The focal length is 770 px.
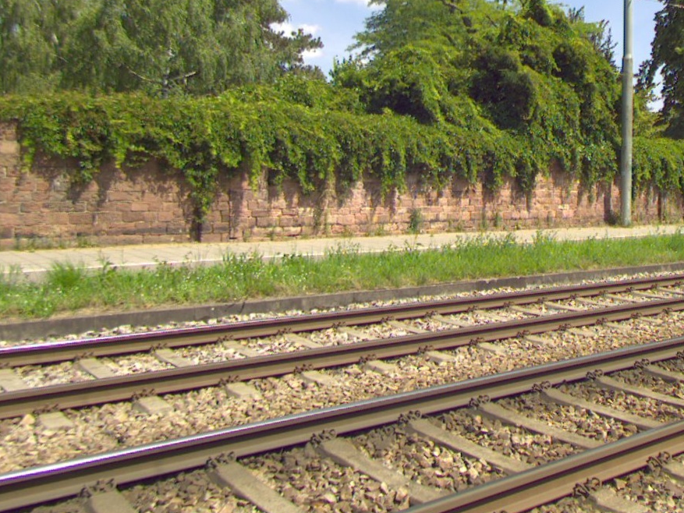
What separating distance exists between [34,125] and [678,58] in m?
33.0

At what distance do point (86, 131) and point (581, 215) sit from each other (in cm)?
1354

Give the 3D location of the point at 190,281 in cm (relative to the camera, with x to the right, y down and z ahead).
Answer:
(-168, 26, 912)

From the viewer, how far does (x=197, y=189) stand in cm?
1461

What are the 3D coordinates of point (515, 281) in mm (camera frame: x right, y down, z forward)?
(2503, 359, 11022)

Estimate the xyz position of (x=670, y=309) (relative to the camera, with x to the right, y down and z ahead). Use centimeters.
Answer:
(406, 65, 925)

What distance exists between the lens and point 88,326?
26.1ft

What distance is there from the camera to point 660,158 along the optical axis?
22994 mm

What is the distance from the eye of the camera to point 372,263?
35.2ft

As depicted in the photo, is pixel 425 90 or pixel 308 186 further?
pixel 425 90

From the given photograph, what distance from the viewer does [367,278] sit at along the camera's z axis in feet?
33.2

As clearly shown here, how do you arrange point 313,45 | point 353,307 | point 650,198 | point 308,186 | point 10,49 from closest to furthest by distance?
point 353,307, point 308,186, point 650,198, point 10,49, point 313,45

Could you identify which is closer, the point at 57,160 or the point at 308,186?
the point at 57,160

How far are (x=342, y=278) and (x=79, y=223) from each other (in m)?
5.91

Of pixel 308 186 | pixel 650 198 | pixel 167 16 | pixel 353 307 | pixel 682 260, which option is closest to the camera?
pixel 353 307

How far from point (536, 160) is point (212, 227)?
9.08 meters

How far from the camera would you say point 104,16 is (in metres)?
27.9

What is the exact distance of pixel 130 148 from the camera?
45.1ft

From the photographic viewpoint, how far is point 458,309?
30.8 feet

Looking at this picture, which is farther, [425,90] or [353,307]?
[425,90]

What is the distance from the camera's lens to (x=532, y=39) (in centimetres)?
2033

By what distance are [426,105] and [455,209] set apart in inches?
100.0

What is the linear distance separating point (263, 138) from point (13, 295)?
728 centimetres
